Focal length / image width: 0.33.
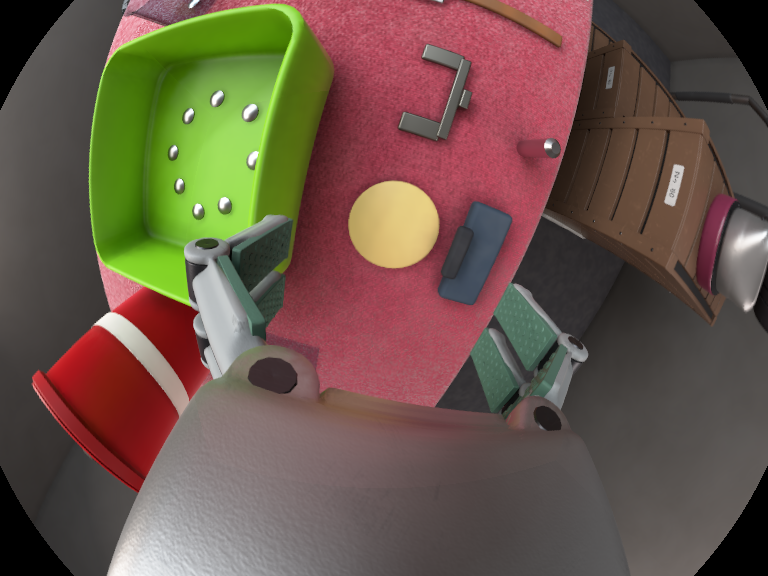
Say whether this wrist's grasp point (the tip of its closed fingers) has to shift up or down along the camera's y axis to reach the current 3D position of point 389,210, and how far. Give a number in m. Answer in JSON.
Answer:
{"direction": "up", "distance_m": 0.086}

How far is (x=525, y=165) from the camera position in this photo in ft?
0.773

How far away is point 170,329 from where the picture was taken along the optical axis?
24.8 centimetres

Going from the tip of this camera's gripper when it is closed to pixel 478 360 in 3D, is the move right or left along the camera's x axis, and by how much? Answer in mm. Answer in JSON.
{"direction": "right", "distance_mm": 48}

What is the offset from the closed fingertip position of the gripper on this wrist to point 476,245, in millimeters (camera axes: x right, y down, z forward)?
(96, -50, 135)

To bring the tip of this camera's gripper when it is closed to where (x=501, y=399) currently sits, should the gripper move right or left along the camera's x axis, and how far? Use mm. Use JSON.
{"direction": "right", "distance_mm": 50}

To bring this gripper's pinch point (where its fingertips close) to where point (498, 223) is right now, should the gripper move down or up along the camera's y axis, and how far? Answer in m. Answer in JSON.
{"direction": "up", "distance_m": 0.073}

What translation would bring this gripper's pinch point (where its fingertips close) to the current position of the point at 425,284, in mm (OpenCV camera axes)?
(46, -8, 181)

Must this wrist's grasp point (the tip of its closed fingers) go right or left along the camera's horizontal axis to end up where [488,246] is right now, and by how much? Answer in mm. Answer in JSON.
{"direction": "right", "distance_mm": 111}

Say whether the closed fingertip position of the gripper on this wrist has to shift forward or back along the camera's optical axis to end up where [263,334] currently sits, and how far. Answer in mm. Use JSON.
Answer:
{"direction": "back", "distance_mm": 78}

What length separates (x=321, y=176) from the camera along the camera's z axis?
9.97 inches

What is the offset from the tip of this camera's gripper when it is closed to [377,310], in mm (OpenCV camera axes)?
(-13, 26, 200)

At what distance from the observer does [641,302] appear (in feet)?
2.918

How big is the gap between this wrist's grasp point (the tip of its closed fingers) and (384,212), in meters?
0.159

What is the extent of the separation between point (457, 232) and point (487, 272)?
0.064 m

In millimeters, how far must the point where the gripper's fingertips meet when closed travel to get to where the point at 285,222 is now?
63

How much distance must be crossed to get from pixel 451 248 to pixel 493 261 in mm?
56

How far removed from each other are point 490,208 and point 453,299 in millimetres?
114

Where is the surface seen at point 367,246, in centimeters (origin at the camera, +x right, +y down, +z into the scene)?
(-1.8, -4.6, 28.3)

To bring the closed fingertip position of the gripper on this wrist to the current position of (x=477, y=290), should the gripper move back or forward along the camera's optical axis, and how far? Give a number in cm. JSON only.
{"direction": "forward", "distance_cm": 16.0}
